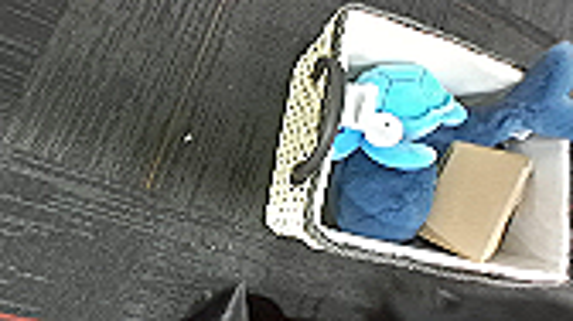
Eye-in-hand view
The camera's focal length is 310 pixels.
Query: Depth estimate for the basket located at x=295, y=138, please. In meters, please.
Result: Approximately 0.430 m
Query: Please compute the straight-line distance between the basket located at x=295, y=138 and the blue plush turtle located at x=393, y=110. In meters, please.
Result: Approximately 0.136 m
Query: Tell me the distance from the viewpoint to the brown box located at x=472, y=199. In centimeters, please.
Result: Approximately 38.0 cm
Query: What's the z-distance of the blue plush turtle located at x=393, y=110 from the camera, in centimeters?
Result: Approximately 39.9 cm
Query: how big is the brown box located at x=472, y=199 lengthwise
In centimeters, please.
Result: Approximately 13.5 cm
